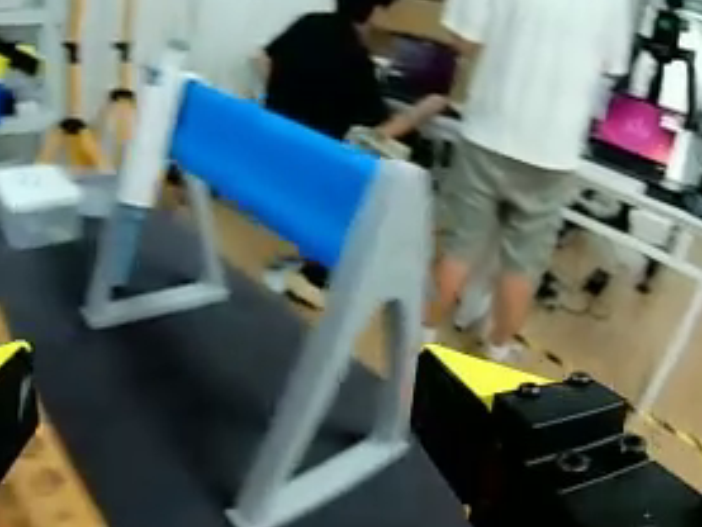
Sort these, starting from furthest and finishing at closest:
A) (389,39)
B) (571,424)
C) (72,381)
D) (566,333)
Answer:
(389,39) > (566,333) > (72,381) > (571,424)

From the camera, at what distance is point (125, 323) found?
532 millimetres

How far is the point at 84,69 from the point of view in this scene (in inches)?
84.82

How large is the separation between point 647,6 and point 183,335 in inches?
225.10

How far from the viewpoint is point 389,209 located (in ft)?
0.908

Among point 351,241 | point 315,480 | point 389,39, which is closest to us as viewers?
point 351,241

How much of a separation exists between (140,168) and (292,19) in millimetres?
2865

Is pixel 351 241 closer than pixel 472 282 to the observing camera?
Yes

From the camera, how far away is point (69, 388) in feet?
1.414

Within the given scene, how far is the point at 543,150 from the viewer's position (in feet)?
4.577

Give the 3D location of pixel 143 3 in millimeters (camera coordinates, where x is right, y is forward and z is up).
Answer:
(-979, 2226, 1252)

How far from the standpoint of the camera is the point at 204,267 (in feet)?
1.941

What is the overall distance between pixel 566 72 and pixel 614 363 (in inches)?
49.82

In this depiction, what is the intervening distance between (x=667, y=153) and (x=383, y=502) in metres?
1.811

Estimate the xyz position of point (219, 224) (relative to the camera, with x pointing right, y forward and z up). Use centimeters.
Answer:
(-62.6, 249.6, 18.5)

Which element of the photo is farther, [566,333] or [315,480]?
[566,333]

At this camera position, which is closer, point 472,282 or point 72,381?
point 72,381

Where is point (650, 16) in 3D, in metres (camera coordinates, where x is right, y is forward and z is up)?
(3.225, 4.457, 2.256)

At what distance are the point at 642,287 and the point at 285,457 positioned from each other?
285.2 cm

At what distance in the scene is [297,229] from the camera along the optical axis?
1.073 ft

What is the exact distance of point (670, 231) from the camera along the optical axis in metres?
2.637

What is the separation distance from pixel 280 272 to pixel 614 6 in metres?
1.563

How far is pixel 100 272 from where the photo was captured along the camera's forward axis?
0.498 metres
